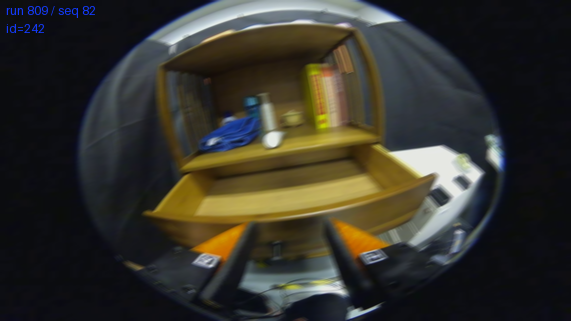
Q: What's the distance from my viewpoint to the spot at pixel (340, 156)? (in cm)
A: The spot at pixel (340, 156) sits about 52.5 cm away.
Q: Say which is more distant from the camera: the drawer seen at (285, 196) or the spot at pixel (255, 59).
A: Farther: the spot at pixel (255, 59)
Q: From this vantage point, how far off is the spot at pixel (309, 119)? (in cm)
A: Its depth is about 62.4 cm.
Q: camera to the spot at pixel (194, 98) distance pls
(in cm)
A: About 45.4 cm from the camera.
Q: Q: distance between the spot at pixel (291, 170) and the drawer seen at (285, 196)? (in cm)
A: Straight line: 15.0 cm.
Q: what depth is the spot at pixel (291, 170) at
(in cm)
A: Its depth is about 51.4 cm.
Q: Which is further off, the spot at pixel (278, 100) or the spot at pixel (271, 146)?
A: the spot at pixel (278, 100)
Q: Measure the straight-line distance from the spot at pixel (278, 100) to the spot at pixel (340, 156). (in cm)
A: That's roughly 40.9 cm.
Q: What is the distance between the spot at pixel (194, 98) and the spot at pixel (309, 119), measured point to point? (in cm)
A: Somewhere around 53.1 cm.
